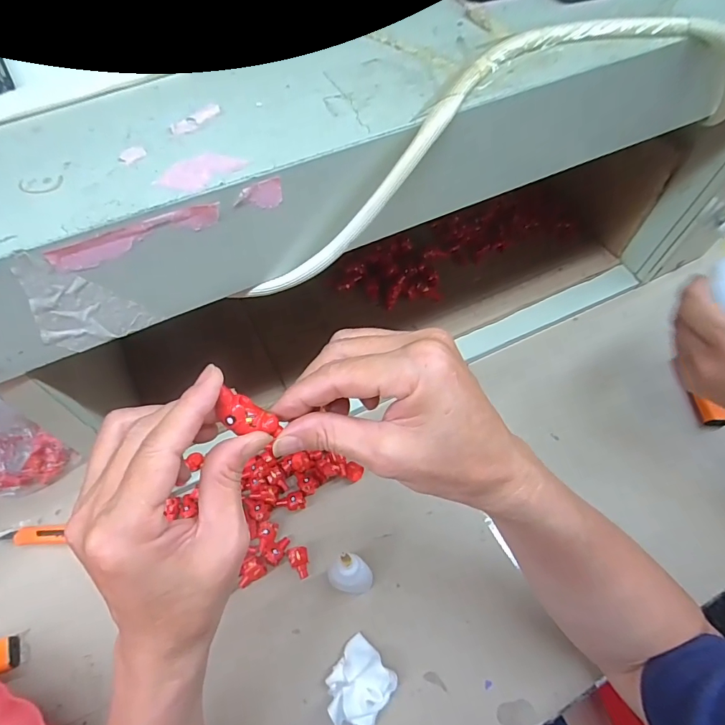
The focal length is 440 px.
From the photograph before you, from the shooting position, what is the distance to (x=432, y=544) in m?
0.366

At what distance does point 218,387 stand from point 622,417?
1.404 ft

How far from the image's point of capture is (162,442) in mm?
168

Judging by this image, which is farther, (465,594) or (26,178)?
(465,594)

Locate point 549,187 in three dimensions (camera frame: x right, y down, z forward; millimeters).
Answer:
(208, -192, 536)

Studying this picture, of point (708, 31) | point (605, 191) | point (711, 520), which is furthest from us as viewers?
point (605, 191)

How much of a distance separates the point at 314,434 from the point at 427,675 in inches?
9.77

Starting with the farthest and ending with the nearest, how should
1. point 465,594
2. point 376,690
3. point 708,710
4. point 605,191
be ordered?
point 605,191, point 465,594, point 376,690, point 708,710

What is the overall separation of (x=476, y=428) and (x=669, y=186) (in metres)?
0.416

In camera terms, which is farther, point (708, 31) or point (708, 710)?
point (708, 31)

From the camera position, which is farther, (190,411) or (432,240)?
(432,240)

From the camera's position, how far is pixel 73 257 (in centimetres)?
17.9

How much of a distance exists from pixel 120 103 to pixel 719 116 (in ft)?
1.196

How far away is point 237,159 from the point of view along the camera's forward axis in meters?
0.201

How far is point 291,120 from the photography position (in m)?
0.218

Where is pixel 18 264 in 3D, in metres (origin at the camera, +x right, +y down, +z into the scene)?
(-0.135, -0.037, 0.170)

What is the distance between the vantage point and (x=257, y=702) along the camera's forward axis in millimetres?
305

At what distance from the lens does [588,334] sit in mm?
507

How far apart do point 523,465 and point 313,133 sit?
181 millimetres

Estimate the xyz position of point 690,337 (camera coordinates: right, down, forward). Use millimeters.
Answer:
(261, -17, 376)

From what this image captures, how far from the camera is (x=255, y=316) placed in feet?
1.551

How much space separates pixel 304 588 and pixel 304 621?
25 millimetres

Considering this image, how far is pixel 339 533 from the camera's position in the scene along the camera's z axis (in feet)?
1.244
